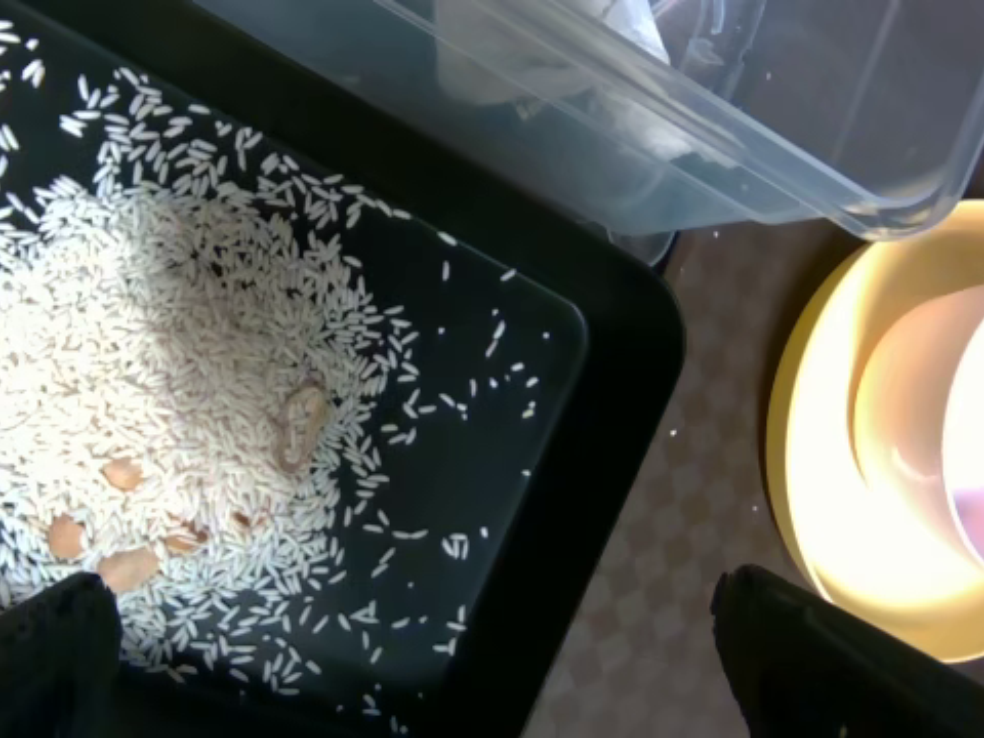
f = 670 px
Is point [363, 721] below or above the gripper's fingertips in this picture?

Below.

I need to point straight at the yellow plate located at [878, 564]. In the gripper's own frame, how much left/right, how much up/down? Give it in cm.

Right by 19.7 cm, down by 12.3 cm.

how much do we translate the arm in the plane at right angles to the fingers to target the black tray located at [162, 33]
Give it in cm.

Left by 6.8 cm, up by 7.5 cm.

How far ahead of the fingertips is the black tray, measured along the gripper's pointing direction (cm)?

~13.2 cm.

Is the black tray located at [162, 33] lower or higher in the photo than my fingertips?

Higher.

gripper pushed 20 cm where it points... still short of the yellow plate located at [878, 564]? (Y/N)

N.

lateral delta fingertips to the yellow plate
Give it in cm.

Right by 19.7 cm.

